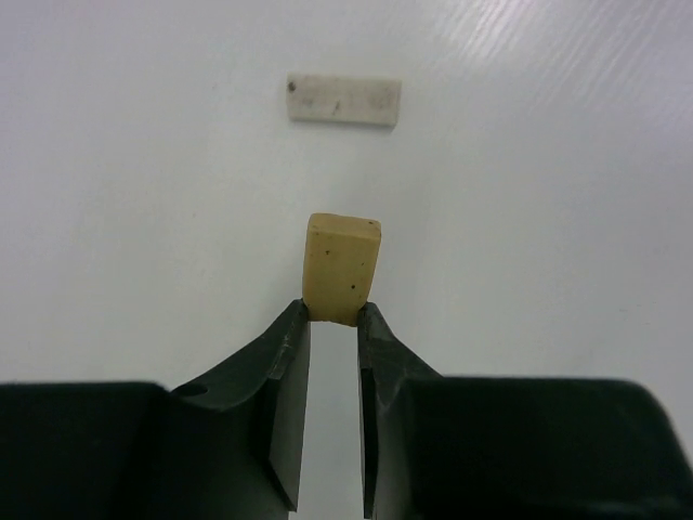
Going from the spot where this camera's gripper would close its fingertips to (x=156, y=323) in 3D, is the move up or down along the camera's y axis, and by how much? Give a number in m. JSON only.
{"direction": "down", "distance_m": 0.021}

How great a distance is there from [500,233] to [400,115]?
0.258 ft

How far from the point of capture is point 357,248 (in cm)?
12.4

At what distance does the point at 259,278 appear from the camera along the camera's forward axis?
0.25 m

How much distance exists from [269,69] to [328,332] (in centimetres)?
15.5

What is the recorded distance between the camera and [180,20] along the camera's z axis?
0.21 metres

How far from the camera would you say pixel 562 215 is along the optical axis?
209mm

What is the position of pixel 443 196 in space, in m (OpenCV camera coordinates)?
(0.048, -0.035, 0.216)

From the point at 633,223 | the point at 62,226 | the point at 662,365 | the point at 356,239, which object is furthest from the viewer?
the point at 62,226

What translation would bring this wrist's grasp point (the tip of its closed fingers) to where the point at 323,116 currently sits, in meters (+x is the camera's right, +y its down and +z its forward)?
(-0.007, -0.089, 0.056)

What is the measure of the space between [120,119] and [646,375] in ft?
1.05

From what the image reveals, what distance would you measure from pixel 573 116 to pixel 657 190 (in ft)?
0.18

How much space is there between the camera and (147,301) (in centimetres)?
26.9

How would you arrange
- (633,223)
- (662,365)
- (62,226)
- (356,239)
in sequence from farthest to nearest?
(62,226) → (662,365) → (633,223) → (356,239)

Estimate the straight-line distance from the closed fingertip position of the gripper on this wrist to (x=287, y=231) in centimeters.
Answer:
9.9

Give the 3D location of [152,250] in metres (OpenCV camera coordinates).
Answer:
(-0.120, -0.009, 0.256)

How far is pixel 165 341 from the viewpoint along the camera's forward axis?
0.28 meters

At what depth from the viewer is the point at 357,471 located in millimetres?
30

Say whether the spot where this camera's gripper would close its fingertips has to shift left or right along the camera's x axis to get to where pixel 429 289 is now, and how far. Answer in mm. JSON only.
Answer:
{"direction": "right", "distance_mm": 50}

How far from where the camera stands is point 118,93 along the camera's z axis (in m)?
0.23

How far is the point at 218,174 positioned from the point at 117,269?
0.10 metres

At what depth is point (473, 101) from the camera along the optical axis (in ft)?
0.65

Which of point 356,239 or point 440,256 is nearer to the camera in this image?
point 356,239

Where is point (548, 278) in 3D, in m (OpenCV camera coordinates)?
(0.104, 0.007, 0.220)

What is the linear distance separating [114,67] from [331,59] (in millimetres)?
119

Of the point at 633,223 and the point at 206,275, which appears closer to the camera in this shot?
the point at 633,223

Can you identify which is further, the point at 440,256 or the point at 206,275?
the point at 206,275
